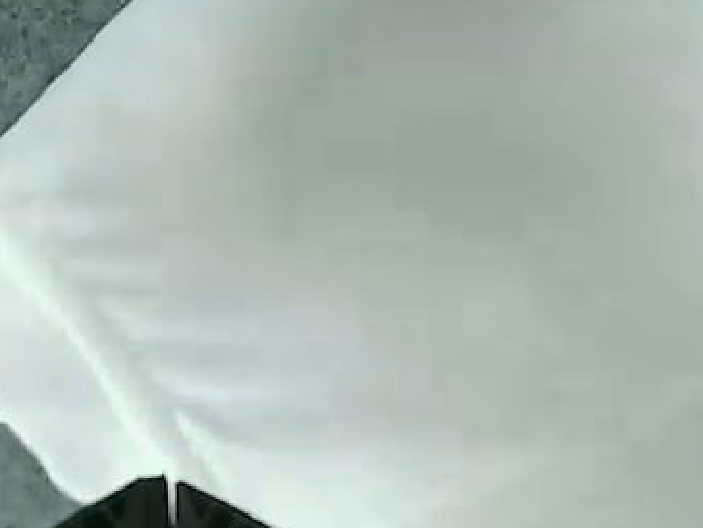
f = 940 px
Give me the depth of pixel (217, 73). Measure in centimeters. Tell me briefly. The camera's distance to pixel (217, 73) comes out to 20.3 cm.
Does pixel (242, 244) sit beyond the 26 cm mark from the camera? Write 1 for yes and 0 for no. 0
how far pixel (217, 73) from pixel (125, 186)
Measure in centimeters. Use a full sentence. Measured in 3D, the distance from pixel (217, 73) to pixel (125, 186) is 3.1 cm.
Please tell me the depth of pixel (125, 186) as seen from the camera. Measure in centimeters. Tell me briefly. Pixel (125, 186) sits 20.2 cm from the camera.
